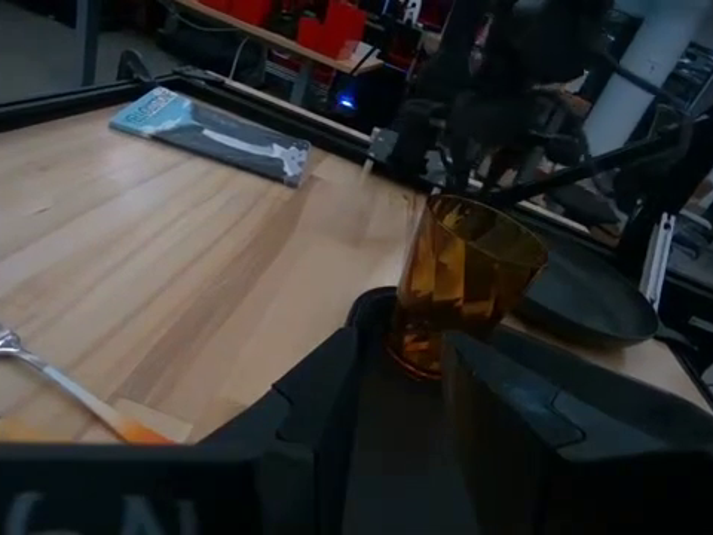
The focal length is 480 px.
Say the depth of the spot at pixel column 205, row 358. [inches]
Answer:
12.0 in.
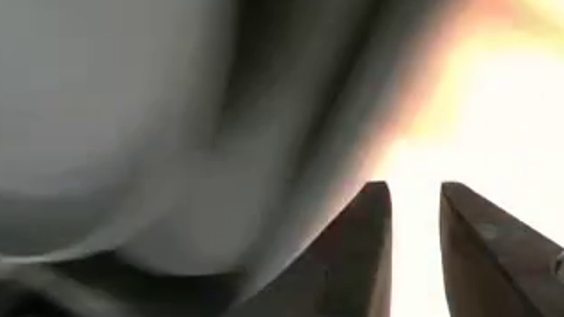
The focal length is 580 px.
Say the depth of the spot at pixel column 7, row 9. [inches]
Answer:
5.7 in.
